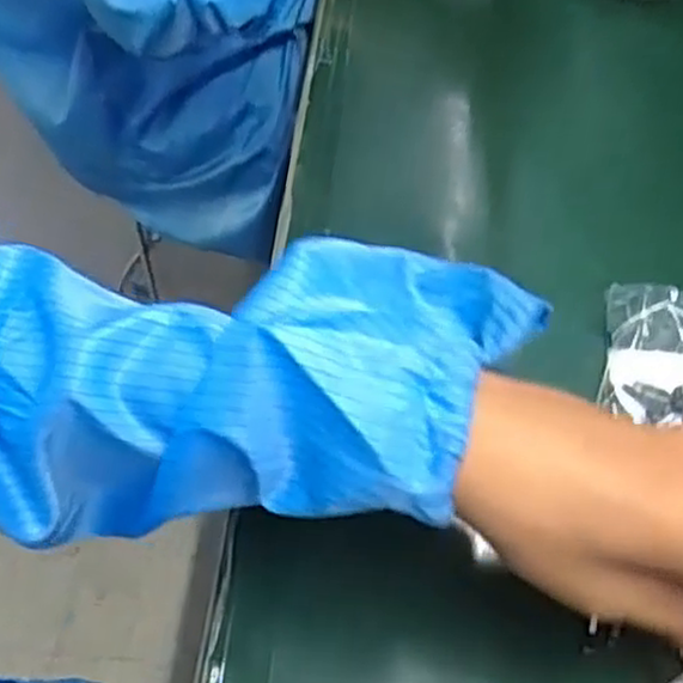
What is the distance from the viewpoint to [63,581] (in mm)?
1133

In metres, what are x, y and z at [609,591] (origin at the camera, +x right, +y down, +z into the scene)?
(0.086, 0.080, 0.278)

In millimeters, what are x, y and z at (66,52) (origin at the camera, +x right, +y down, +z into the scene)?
(-255, -268, 846)

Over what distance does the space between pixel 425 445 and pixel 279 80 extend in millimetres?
630

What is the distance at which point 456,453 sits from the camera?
26.9cm

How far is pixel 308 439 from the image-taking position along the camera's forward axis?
0.285 metres

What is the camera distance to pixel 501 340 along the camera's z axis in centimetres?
30.0

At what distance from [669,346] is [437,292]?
152 millimetres

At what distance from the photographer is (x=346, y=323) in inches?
11.26

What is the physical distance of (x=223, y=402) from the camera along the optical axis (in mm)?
287

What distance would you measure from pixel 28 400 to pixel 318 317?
111 millimetres

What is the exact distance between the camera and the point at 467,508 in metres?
0.278

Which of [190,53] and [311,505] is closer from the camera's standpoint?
[311,505]

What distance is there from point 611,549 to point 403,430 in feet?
0.243

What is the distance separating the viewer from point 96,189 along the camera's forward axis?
0.954m

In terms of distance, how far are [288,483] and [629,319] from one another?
0.691ft

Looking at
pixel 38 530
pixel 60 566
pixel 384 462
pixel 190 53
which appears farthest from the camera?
pixel 60 566

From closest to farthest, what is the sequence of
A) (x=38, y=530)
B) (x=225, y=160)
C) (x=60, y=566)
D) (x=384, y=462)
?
1. (x=384, y=462)
2. (x=38, y=530)
3. (x=225, y=160)
4. (x=60, y=566)

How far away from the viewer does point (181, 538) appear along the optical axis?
1.150 m

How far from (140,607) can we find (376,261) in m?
0.913

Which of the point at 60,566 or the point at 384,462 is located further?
the point at 60,566

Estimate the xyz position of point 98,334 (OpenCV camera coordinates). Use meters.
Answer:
(-0.084, -0.002, 0.311)
